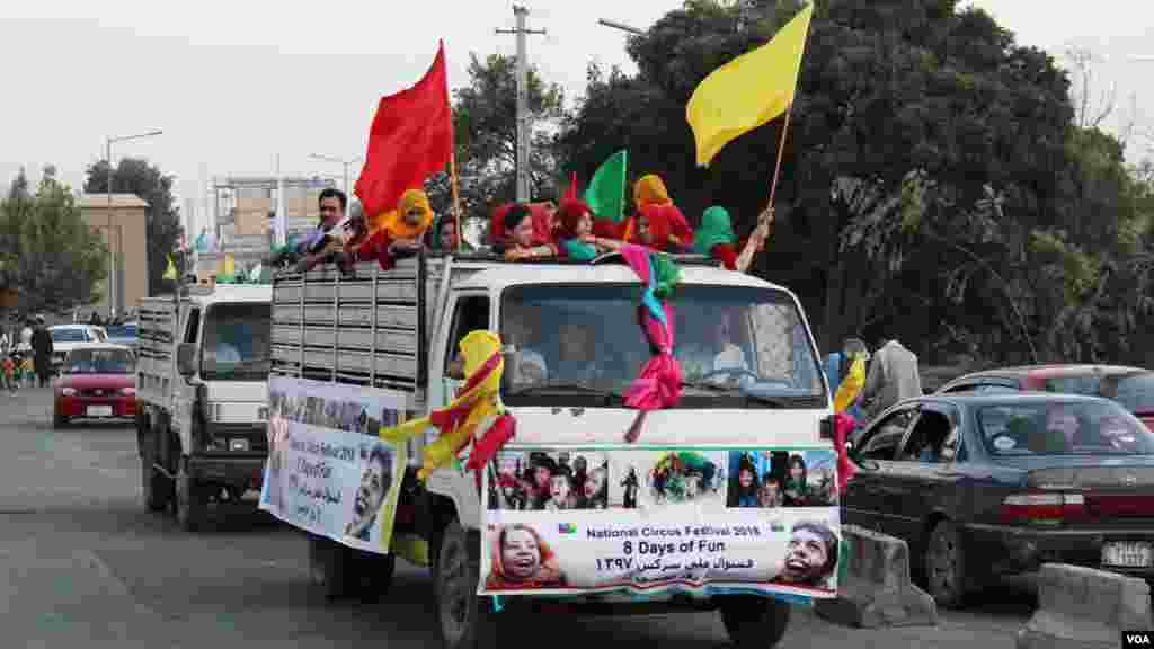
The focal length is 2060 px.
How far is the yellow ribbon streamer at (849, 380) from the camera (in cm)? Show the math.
Edges: (866, 357), (836, 413)
Real span ~ 34.7 cm
Span in the image = sqrt((866 - 836)**2 + (413 - 357)**2) = 64 px
Depth = focal length * real span / span in the image = 2060 * 34.7 / 64 = 1116.9 cm
